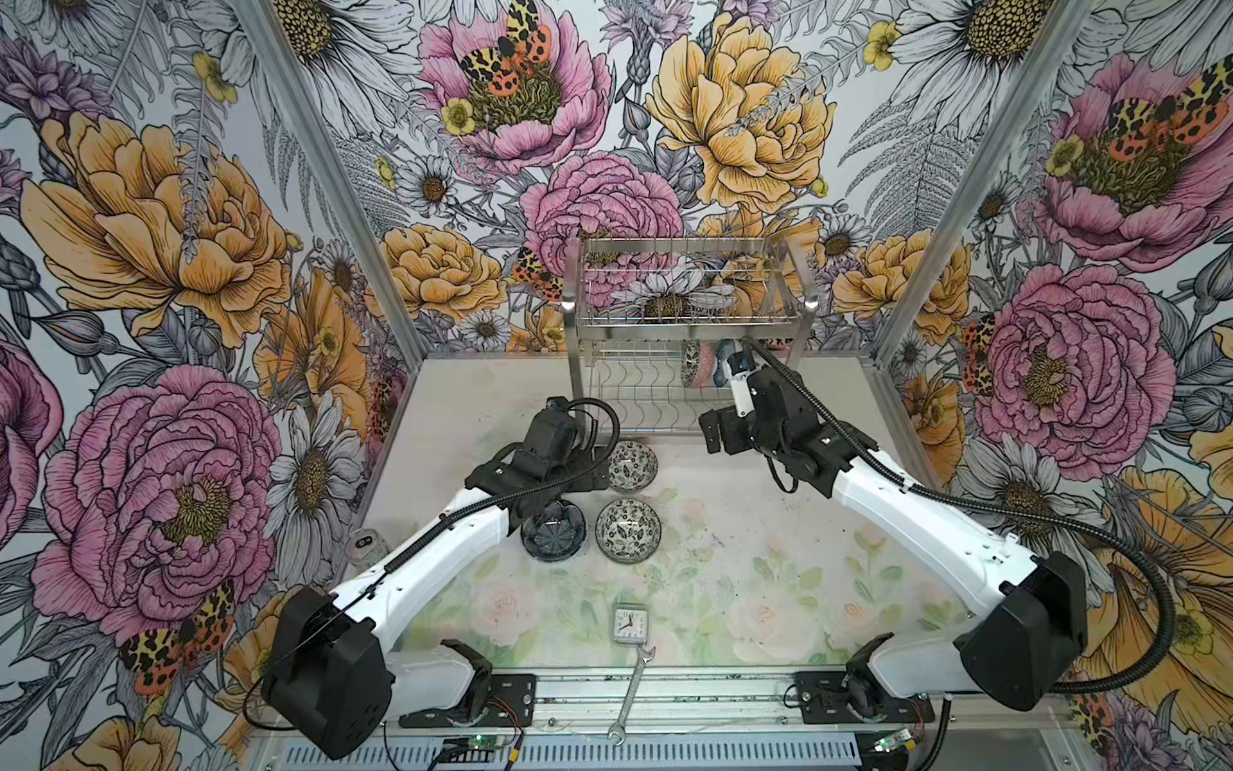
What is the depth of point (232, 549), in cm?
68.6
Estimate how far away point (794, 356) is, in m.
0.836
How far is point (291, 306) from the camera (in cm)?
80.5
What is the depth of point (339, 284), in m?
0.937
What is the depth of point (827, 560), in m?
0.904
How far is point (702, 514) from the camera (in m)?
0.963
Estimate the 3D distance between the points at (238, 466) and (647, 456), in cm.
66.4
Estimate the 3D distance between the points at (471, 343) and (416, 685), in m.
0.861
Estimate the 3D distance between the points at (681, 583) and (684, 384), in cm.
45.3
